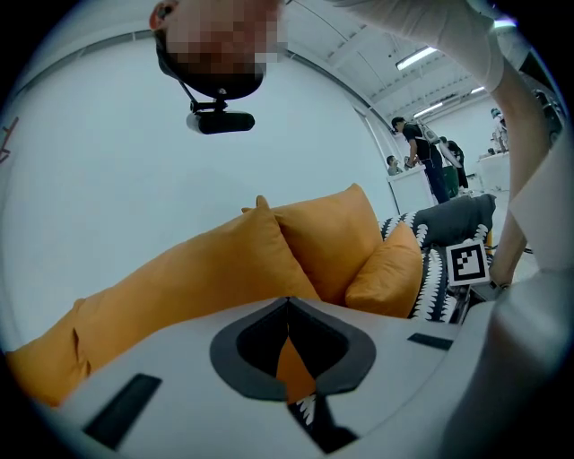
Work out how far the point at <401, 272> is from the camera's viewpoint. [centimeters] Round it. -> The depth is 21 centimeters.
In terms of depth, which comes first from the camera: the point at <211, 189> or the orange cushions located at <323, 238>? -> The orange cushions located at <323, 238> is closest.
